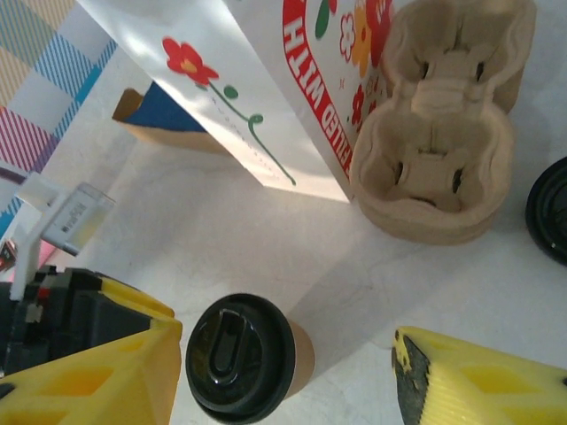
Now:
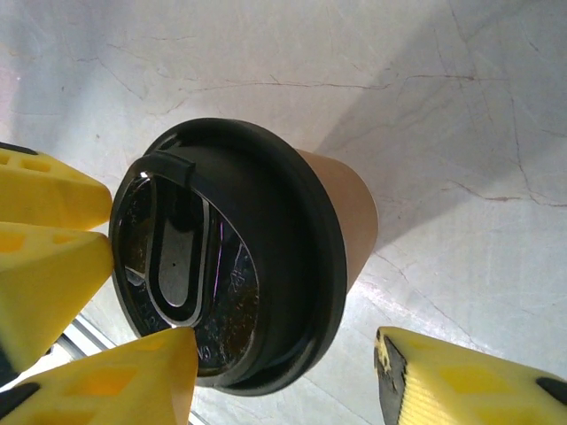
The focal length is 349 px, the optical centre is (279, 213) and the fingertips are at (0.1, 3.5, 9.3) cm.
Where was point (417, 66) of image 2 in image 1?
[347, 280]
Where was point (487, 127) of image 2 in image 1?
[380, 311]
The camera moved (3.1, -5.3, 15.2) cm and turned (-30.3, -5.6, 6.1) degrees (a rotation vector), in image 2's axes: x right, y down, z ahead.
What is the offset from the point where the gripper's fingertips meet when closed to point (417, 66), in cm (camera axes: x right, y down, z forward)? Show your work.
Same point in image 1: (347, 280)
Lens distortion: small
Corrected for the turn = (347, 280) rotated by (30.3, 5.6, -6.1) degrees = (385, 79)
Parallax in x = 385 - 417 = -32 px
Pixels from centre = 385 - 279 = 106 px
Depth = (focal length · move right - pixels from centre · move ahead) / parallax = (349 · 3.1 - 106 · 15.2) / (-32) = (1081.9 - 1611.2) / (-32) = -529.3 / (-32) = 16.5 cm
Right of the camera = (x - centre x) · depth / focal length = (417 - 279) · 16.5 / 349 = 6.5 cm
Down from the camera = (y - centre y) · depth / focal length = (66 - 213) · 16.5 / 349 = -6.9 cm
From the fingertips = (right, down, depth) - fingertips = (6.5, -6.9, 16.5) - (0.1, 3.5, 9.3) = (6.4, -10.4, 7.2) cm
Between the fingers? no
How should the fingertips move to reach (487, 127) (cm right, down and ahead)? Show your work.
Same point in image 1: (380, 311)
Lens distortion: small
Corrected for the turn = (380, 311) rotated by (30.3, 5.6, -6.1) degrees = (419, 108)
Parallax in x = 419 - 487 = -68 px
Pixels from centre = 419 - 279 = 140 px
Depth = (focal length · move right - pixels from centre · move ahead) / parallax = (349 · 3.1 - 140 · 15.2) / (-68) = (1081.9 - 2128) / (-68) = -1046.1 / (-68) = 15.4 cm
Right of the camera ≈ 9.3 cm
Down from the camera ≈ -3.9 cm
From the fingertips = (right, down, depth) - fingertips = (9.3, -3.9, 15.4) - (0.1, 3.5, 9.3) = (9.2, -7.4, 6.1) cm
Between the fingers? no
